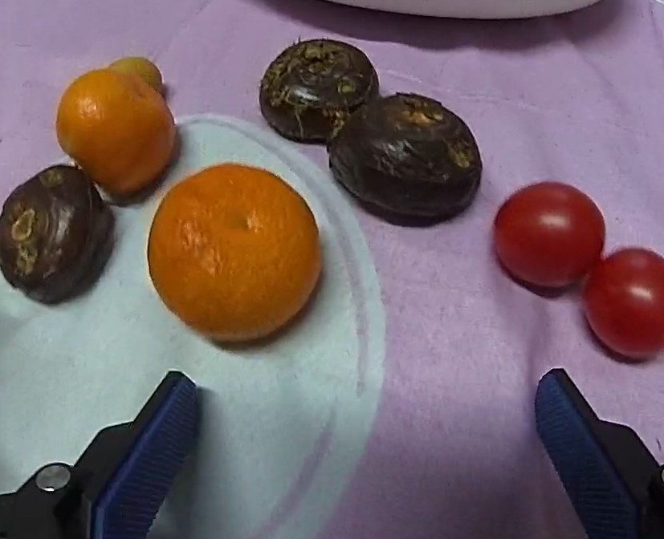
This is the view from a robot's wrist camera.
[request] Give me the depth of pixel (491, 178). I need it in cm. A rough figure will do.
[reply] That's 16 centimetres.
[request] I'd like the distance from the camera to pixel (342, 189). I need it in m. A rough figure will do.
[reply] The camera is 0.16 metres from pixel (342, 189).
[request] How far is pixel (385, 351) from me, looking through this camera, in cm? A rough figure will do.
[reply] Roughly 13 centimetres.
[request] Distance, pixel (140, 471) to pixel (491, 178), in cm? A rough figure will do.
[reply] Straight line: 13 centimetres.
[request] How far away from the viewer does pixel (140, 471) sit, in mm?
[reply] Around 84 millimetres.
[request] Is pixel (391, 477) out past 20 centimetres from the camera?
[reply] No
